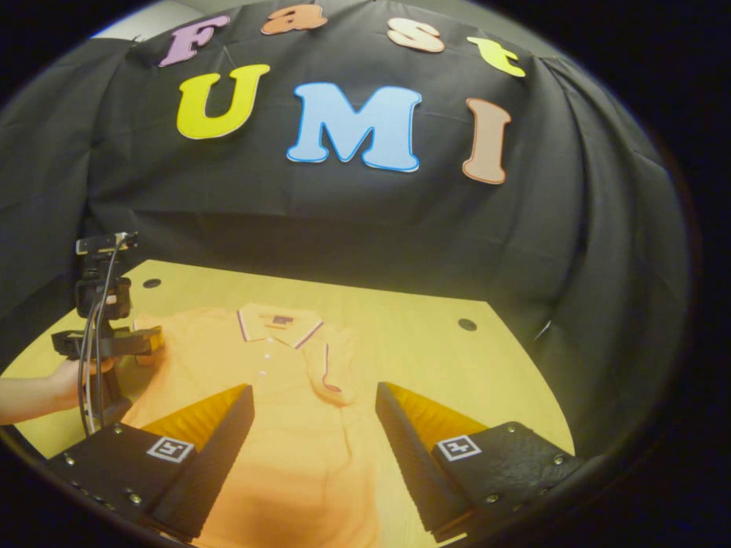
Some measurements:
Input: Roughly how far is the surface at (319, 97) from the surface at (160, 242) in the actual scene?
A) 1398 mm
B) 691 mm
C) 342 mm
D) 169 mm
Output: B)
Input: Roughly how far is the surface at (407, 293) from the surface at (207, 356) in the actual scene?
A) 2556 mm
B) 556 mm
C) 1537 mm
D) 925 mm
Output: B)
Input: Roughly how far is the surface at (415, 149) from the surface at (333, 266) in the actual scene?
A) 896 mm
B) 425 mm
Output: B)
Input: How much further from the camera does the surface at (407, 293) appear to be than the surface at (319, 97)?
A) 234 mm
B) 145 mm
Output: A)
